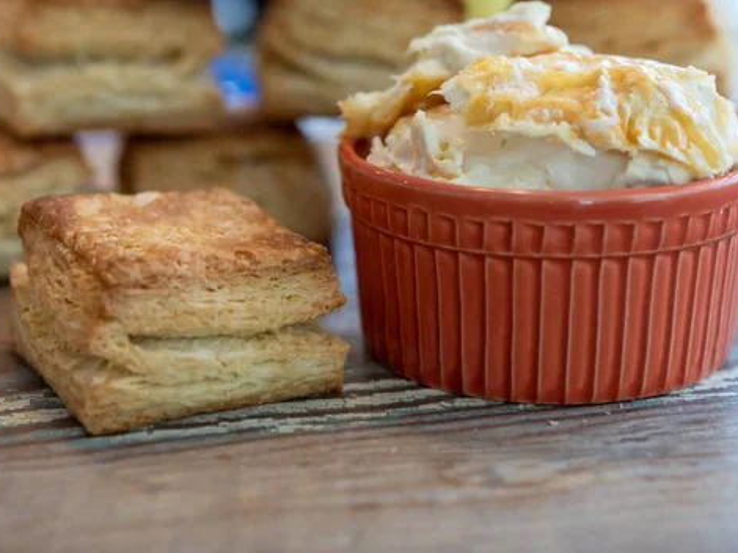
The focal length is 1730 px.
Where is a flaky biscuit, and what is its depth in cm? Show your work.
Pixel: (175, 369)
Endpoints: (18, 351), (341, 376)
Size in the image = sqrt((341 - 18)^2 + (376 - 351)^2) = 324 px
Actual size: about 6.9 cm
Depth = focal length * actual size / size in the image = 1730 * 6.9 / 324 = 36.8 cm
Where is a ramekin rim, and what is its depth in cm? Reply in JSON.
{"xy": [548, 194], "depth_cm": 35.5}
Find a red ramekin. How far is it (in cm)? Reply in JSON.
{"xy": [550, 281], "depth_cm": 36.5}
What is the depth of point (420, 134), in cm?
37.0
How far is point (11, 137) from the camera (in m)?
0.469
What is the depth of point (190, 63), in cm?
46.7
